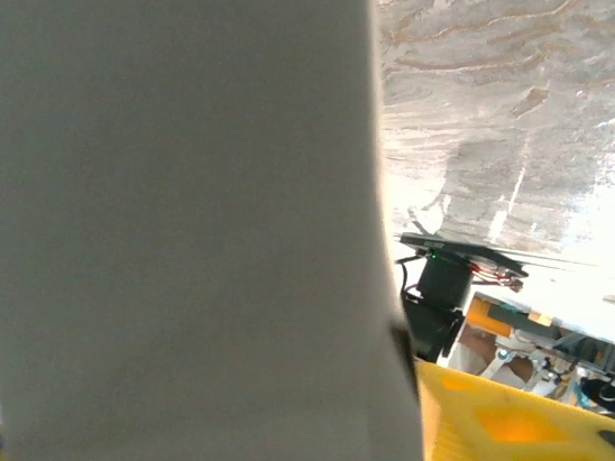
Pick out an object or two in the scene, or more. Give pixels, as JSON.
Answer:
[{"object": "box", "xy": [183, 230]}]

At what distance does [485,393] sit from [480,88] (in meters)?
0.121

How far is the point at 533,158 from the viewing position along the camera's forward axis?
20.2 cm

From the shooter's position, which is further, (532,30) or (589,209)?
(589,209)

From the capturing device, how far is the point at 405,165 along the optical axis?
29.5 cm

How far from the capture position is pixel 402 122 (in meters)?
0.224

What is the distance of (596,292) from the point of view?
450 millimetres

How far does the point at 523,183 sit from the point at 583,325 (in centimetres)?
72.0

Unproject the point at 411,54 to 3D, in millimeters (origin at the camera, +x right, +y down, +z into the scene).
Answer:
(37, -64, 157)

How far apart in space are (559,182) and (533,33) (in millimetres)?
117

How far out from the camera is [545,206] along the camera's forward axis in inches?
10.22

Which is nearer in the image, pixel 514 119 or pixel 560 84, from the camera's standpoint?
pixel 560 84

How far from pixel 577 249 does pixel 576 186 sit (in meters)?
0.134

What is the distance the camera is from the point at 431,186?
1.048 ft

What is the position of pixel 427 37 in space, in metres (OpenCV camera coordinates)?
(0.039, -0.064, 0.143)

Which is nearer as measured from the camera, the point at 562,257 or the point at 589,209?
the point at 589,209

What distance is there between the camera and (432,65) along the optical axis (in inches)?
6.27

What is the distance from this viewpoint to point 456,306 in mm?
550
